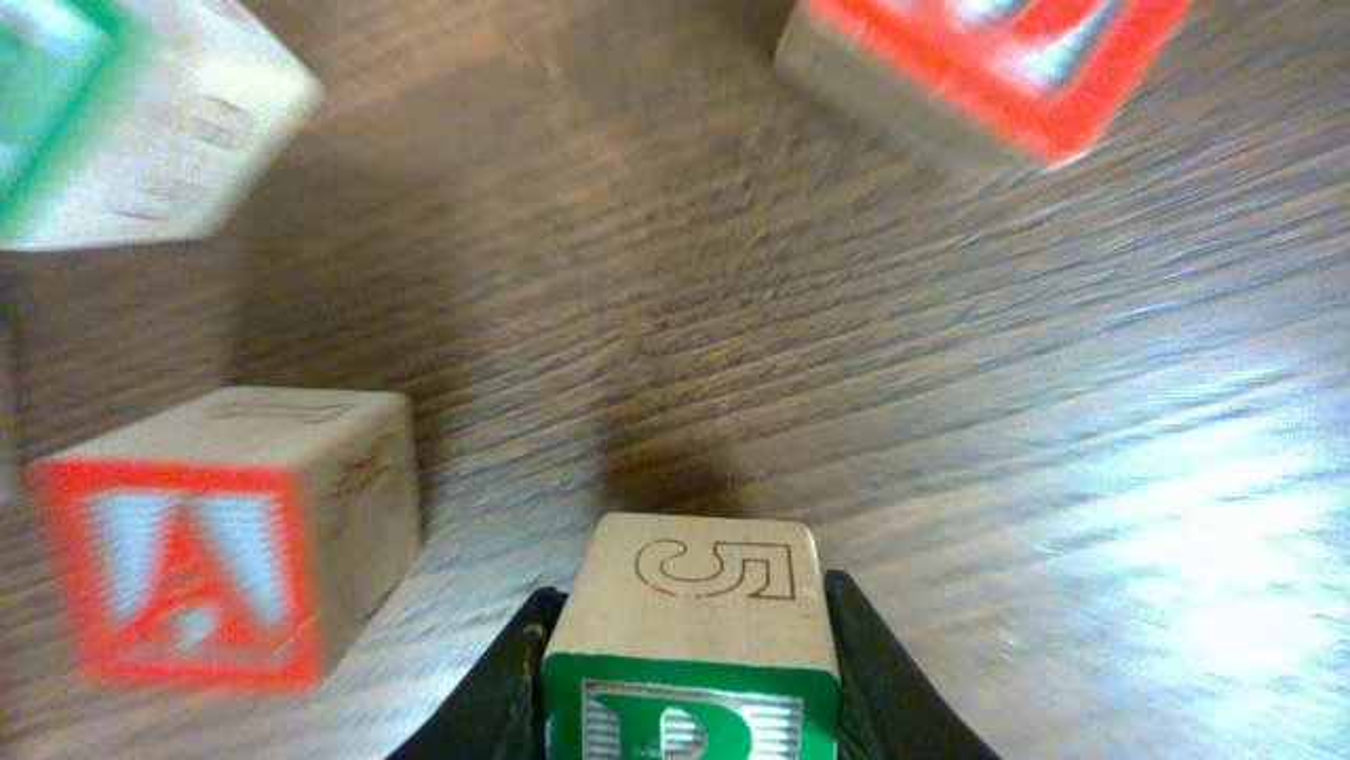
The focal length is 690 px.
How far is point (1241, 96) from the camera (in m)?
0.093
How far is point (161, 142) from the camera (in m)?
0.081
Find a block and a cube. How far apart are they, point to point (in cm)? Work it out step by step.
Block: at (690, 668), depth ≈ 7.2 cm
Cube: at (992, 81), depth ≈ 6.3 cm
Gap in the image plane ≈ 6.4 cm
Depth gap = 7.2 − 6.3 = 0.9 cm
Straight-line distance = √(gap in the image plane² + depth gap²) = √(6.4² + 0.9²) = 6.5 cm
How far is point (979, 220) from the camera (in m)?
0.098
